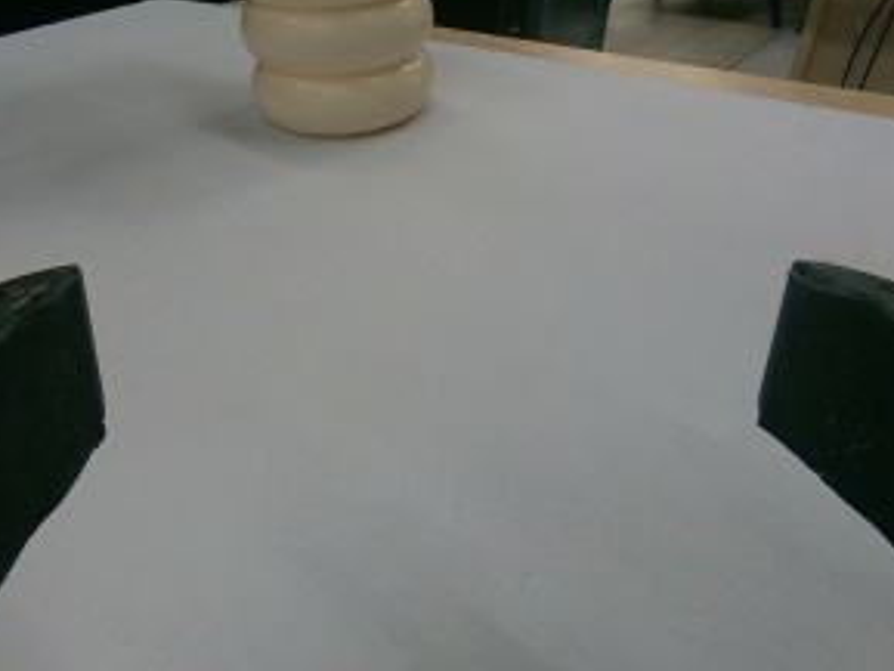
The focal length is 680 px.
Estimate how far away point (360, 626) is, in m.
0.142
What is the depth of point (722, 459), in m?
0.172
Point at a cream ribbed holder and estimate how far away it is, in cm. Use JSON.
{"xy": [341, 10], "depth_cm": 32.5}
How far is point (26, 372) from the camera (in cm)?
7.3
